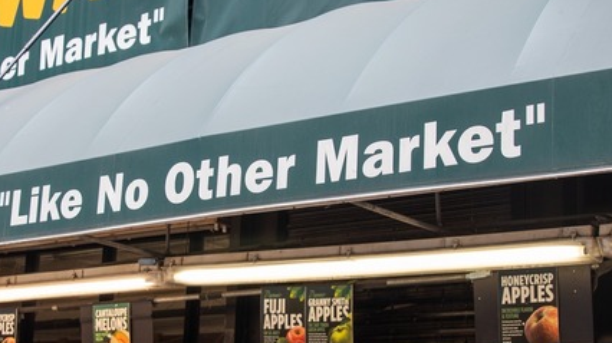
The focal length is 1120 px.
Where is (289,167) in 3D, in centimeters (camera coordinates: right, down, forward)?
(-9, -2, 612)

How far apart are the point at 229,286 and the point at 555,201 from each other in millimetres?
3126

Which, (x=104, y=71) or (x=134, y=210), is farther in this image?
(x=104, y=71)

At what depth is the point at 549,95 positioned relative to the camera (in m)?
5.26

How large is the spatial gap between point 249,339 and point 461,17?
430 centimetres

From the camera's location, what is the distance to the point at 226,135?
6.51 metres

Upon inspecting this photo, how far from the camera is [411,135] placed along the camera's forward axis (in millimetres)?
5686

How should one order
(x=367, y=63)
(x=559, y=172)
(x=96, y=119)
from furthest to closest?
(x=96, y=119), (x=367, y=63), (x=559, y=172)

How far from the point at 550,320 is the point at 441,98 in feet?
6.55

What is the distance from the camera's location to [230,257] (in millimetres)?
7704

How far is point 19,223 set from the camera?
7424 mm

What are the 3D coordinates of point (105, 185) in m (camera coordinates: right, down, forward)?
(-1.26, 0.09, 6.98)

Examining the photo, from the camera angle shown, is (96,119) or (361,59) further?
(96,119)

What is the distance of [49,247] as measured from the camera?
1137cm

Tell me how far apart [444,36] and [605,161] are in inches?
62.4

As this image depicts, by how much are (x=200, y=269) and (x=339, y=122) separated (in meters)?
2.15

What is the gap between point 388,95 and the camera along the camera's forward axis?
19.5 feet

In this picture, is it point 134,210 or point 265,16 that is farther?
point 265,16

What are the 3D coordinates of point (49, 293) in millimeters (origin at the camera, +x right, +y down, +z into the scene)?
(-2064, 982, 8876)

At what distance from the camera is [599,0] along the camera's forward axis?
5725 millimetres

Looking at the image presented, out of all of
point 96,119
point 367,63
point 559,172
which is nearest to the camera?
point 559,172

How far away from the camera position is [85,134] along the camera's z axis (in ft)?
24.7

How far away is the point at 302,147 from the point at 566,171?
1.58m
